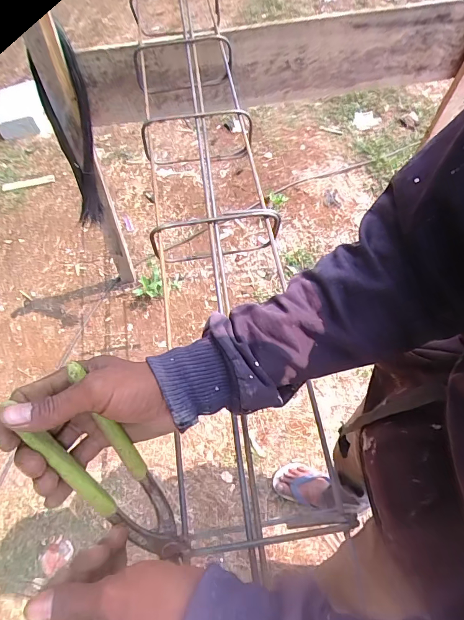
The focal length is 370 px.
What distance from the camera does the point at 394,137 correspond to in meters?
1.933

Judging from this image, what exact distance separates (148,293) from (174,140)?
108.9 centimetres

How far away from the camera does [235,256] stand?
147.3 centimetres

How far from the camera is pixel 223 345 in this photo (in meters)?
0.279

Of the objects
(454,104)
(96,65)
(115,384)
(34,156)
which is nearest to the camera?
(115,384)

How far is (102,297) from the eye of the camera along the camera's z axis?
145.3 cm

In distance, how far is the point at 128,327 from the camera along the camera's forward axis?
1.374 meters

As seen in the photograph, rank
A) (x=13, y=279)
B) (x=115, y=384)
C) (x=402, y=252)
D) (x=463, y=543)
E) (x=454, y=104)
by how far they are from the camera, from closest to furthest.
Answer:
(x=115, y=384) → (x=402, y=252) → (x=463, y=543) → (x=454, y=104) → (x=13, y=279)

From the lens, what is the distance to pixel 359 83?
892 millimetres

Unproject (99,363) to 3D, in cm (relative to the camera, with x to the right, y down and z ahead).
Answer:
(-9.9, 4.0, 27.4)

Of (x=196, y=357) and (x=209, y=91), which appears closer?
(x=196, y=357)

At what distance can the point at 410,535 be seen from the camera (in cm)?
34.3

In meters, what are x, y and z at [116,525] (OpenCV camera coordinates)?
(-0.094, 0.174, 0.297)

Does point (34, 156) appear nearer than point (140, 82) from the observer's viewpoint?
No

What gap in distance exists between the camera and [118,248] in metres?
1.271

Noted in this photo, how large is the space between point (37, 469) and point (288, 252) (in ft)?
4.557

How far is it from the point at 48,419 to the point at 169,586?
0.456 ft

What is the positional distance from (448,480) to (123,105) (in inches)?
37.63

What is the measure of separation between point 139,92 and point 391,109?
5.804ft

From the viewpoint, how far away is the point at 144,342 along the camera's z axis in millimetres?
1353

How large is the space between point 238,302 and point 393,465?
3.638ft

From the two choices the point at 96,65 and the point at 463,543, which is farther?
the point at 96,65

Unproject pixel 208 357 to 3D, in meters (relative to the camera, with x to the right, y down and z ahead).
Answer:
(-0.019, 0.037, 0.284)
